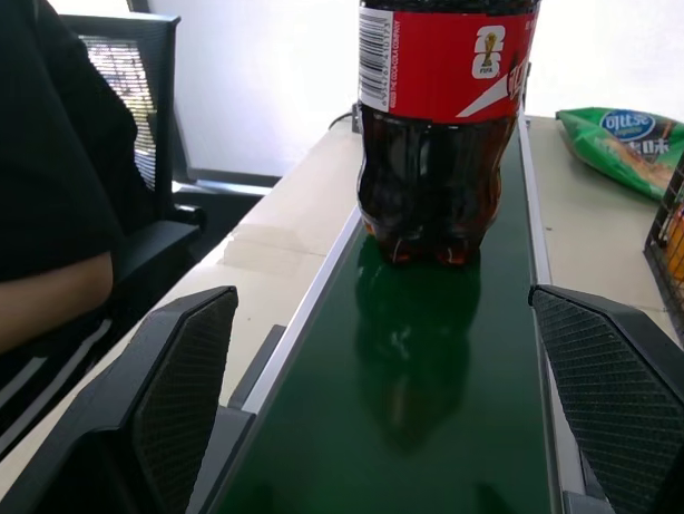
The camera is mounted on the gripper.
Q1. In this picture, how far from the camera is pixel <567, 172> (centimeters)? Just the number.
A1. 43.3

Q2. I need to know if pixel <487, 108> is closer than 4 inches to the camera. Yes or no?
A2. No.

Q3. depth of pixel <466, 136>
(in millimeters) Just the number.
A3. 160

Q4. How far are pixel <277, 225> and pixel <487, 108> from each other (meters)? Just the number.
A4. 0.250

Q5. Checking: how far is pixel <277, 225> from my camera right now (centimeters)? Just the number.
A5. 37.9

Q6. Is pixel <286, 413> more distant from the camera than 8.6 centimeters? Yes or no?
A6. Yes.

